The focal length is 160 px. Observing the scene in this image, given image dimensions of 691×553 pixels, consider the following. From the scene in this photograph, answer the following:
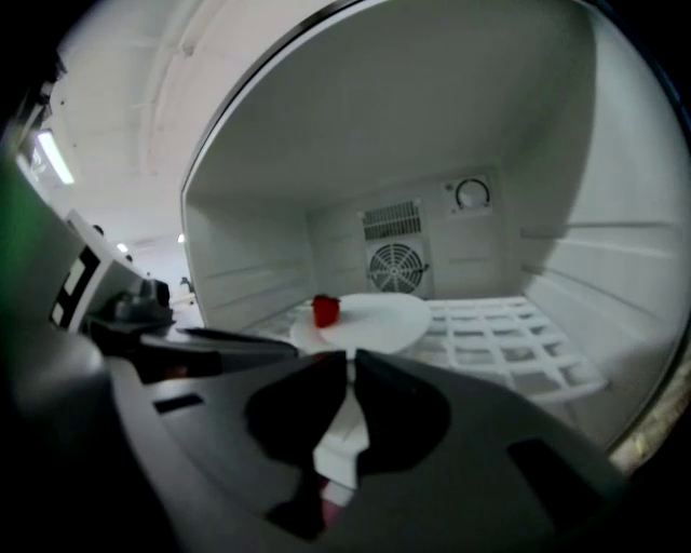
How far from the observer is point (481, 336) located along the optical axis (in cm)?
11.4

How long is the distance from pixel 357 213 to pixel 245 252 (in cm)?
18.1

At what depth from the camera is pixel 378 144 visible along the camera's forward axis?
0.410ft

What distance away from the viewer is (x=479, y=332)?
120mm

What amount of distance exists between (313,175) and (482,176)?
0.21 m

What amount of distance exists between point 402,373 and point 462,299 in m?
0.19

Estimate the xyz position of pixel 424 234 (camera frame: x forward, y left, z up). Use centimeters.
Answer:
(21.3, -10.7, 5.3)

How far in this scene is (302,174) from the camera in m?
0.17

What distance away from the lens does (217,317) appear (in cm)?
17.1

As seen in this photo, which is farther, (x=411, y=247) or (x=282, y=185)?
(x=411, y=247)

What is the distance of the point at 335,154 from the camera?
136 millimetres

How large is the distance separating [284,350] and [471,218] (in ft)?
0.83

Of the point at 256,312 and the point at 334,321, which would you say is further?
the point at 256,312

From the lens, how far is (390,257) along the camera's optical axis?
23.4cm

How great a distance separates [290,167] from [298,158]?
18mm

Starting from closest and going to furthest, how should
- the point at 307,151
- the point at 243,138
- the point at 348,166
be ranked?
the point at 243,138
the point at 307,151
the point at 348,166

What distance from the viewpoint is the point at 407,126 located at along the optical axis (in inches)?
3.95

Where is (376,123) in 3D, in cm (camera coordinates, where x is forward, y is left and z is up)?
(9.7, -2.1, 11.4)

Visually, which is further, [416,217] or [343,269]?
[343,269]

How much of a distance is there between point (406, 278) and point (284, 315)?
19.8 cm

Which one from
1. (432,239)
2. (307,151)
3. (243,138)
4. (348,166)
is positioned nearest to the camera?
(243,138)

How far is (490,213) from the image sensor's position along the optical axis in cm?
16.4

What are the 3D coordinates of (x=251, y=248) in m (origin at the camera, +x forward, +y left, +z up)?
(0.215, 0.142, 0.034)
